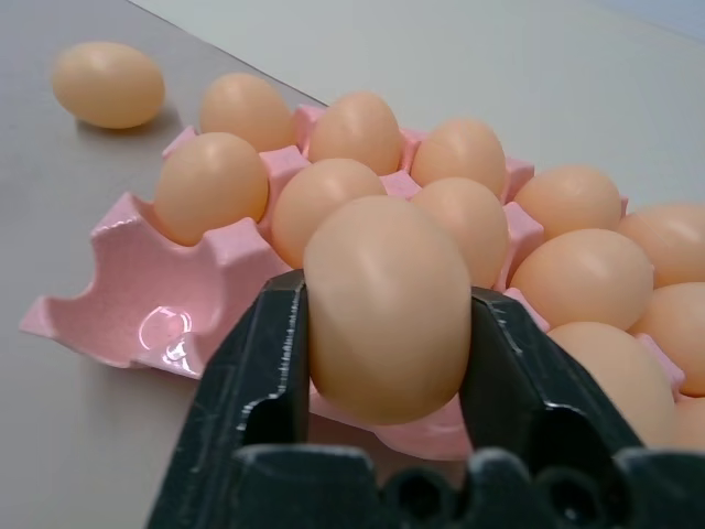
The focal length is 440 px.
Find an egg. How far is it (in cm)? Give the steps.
Location: (386, 248)
Edges: (381, 196), (398, 422)
Apparent size = sqrt((398 - 381)^2 + (422 - 196)^2) = 227 px
Physical size: about 4.6 cm
Distance = focal length * physical size / apparent size = 440 * 4.6 / 227 = 8.9 cm
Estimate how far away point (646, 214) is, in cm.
17.2
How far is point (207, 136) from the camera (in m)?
0.159
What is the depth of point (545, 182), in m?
0.173
